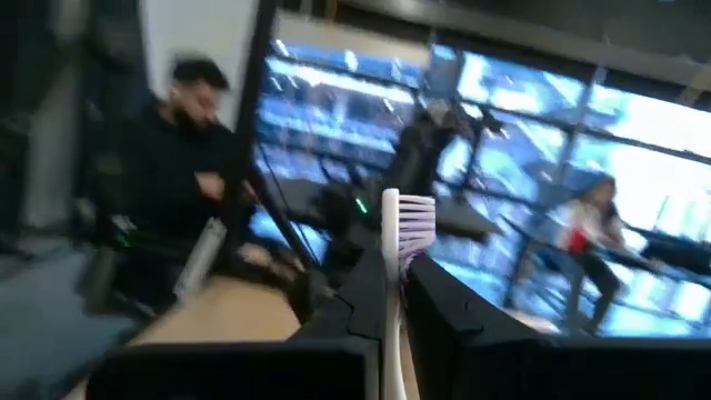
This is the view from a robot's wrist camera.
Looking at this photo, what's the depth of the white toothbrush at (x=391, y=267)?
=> 0.09 m
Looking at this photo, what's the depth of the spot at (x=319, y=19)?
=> 3.34 m
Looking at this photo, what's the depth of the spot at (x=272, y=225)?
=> 0.72 m
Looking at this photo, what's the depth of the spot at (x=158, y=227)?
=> 0.80 m
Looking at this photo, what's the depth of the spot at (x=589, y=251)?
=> 2.34 m
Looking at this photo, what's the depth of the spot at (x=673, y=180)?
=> 3.29 m
